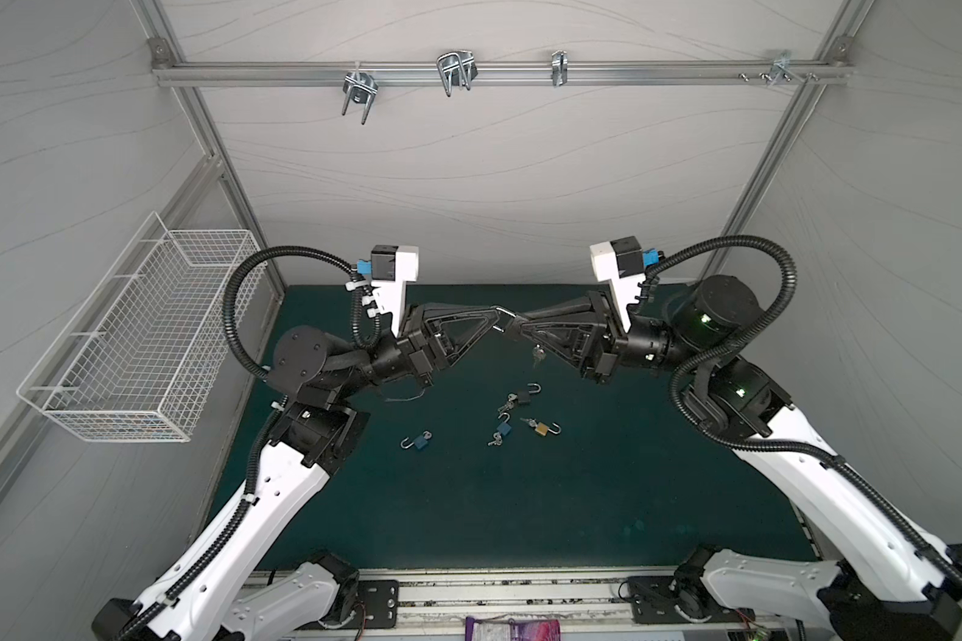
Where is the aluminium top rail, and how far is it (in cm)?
(164, 71), 78.2 cm
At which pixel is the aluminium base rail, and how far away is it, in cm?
(427, 599), 76.5 cm
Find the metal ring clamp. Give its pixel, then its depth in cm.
(558, 68), 79.4 cm
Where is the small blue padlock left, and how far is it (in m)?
(406, 443), 0.939 m
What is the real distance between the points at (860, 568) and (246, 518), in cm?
58.2
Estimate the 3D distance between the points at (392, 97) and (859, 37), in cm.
84.4
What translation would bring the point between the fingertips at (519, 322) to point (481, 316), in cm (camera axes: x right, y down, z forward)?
-4.2, -0.7, -1.4
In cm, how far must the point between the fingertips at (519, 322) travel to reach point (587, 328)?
7.5
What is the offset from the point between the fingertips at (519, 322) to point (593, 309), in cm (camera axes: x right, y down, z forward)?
7.9, -1.4, -1.7
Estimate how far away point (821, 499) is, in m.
0.420
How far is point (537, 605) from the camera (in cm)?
76.5
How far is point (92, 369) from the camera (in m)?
0.614
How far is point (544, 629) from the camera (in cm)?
71.4
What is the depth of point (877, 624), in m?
0.416
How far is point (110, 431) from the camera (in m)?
0.585
